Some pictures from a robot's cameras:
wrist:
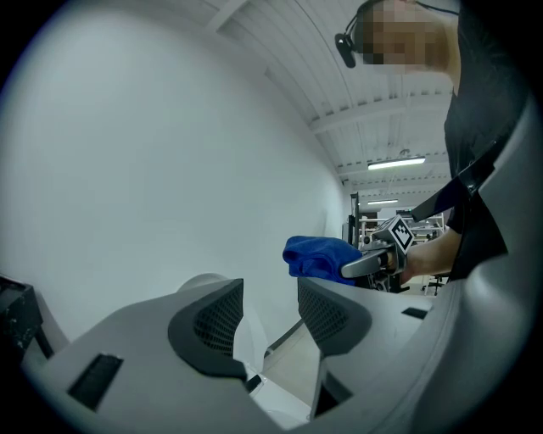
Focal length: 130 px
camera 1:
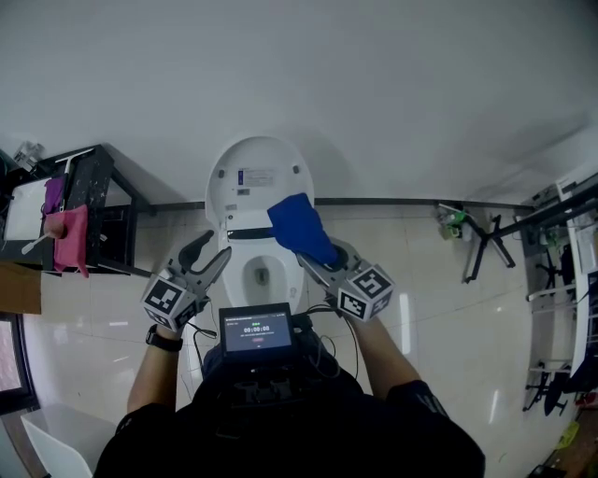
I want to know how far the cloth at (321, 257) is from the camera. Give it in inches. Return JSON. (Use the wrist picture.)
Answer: {"value_in": 7.4}
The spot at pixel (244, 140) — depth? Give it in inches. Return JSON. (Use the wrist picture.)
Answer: {"value_in": 22.5}
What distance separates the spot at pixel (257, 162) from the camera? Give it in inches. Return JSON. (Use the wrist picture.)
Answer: {"value_in": 24.7}
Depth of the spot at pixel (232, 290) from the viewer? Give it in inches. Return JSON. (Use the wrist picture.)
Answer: {"value_in": 3.7}
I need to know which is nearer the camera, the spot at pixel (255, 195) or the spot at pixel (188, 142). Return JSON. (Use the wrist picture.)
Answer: {"value": "spot at pixel (188, 142)"}
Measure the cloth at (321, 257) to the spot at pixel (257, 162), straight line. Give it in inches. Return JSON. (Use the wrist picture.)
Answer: {"value_in": 22.6}
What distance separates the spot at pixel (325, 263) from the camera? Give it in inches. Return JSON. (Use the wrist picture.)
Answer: {"value_in": 7.4}
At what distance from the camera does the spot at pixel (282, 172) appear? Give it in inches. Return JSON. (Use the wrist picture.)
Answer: {"value_in": 31.4}
